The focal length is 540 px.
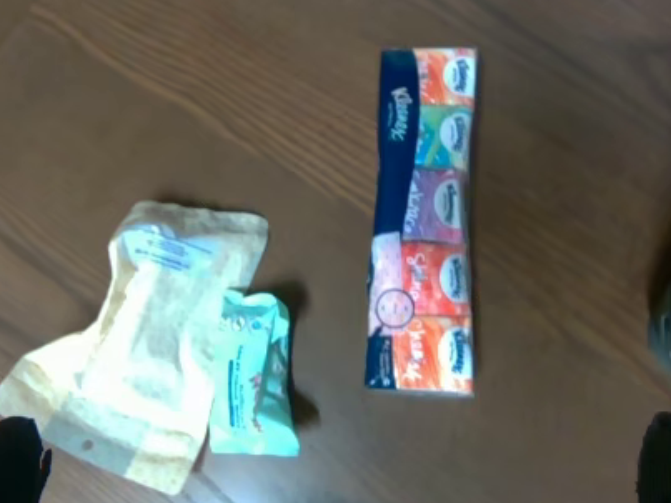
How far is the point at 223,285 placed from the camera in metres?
0.438

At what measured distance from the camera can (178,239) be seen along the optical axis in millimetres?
410

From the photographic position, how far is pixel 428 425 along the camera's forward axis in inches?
16.73

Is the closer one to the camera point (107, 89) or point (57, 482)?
point (57, 482)

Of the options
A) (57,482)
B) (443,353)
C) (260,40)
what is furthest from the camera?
(260,40)

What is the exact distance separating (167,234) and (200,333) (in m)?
0.085

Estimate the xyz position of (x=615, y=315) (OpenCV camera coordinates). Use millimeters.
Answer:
(220, 51, 440)

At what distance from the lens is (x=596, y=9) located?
0.503 m

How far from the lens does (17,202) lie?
0.479 m

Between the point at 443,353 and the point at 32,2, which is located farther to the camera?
the point at 32,2

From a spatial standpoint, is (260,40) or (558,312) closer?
(558,312)

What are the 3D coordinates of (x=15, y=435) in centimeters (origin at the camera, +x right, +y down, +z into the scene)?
(-5.3, 3.1, 8.5)

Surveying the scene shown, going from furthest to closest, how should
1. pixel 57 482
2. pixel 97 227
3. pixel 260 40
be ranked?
pixel 260 40, pixel 97 227, pixel 57 482

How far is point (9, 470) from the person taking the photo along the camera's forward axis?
0.083 m

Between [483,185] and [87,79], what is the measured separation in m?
0.382

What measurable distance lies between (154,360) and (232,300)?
3.01 inches

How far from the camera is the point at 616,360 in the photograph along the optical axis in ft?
1.419

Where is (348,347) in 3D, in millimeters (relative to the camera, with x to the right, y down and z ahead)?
(10, 78, 440)

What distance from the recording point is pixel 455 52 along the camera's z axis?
0.438 metres

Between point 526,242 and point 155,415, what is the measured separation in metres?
0.331

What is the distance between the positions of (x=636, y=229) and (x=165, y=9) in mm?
471

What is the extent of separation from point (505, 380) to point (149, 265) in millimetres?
290

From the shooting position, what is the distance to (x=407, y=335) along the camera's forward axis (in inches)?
15.06
